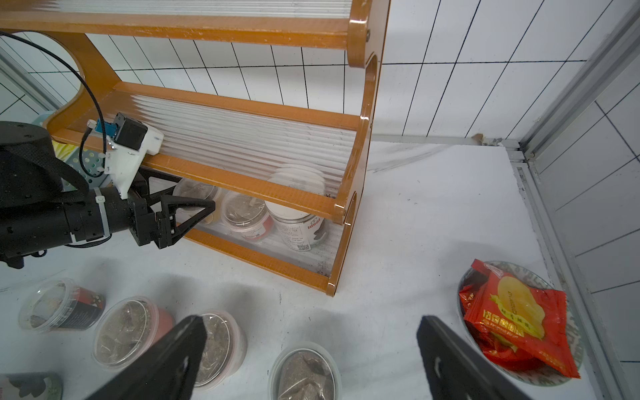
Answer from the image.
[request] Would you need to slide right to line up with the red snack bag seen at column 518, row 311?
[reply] yes
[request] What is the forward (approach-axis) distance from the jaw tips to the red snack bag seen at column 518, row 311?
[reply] In the pointing direction, the distance still to close between the jaws and the red snack bag seen at column 518, row 311 is 0.106 m.
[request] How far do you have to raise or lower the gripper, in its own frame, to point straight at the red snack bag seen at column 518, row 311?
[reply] The gripper's vertical error to the red snack bag seen at column 518, row 311, expressed in its own frame, is 0.123 m down.
